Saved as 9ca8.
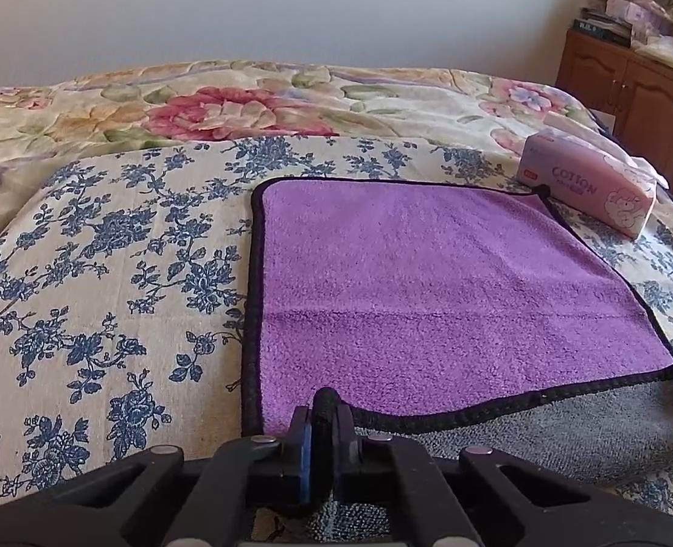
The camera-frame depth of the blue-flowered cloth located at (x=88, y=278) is 256mm.
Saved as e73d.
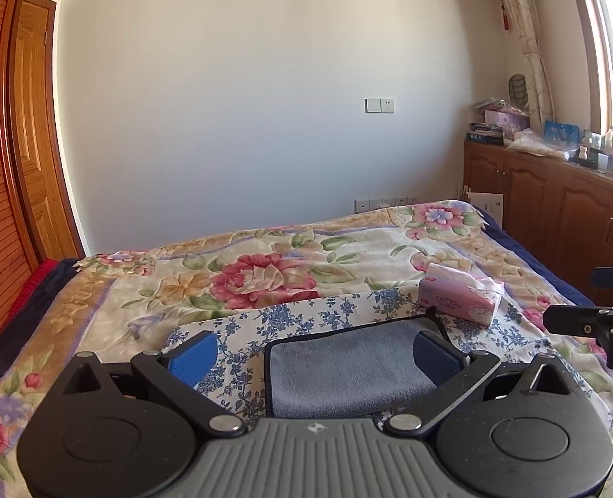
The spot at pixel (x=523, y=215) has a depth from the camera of 1273mm.
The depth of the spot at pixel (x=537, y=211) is 1163mm.
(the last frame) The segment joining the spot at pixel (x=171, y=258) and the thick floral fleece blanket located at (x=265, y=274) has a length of 340mm.
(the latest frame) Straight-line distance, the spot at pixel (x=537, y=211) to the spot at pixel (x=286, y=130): 1364mm.
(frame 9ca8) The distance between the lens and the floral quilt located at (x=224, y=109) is 627mm.
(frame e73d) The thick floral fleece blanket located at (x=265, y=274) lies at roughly 770mm from the camera.
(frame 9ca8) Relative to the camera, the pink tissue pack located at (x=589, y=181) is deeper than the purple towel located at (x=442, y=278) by 124mm.
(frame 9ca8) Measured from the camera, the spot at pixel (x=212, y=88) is 689mm away.
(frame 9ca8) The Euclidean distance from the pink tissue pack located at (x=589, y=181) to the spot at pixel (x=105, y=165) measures 491mm.
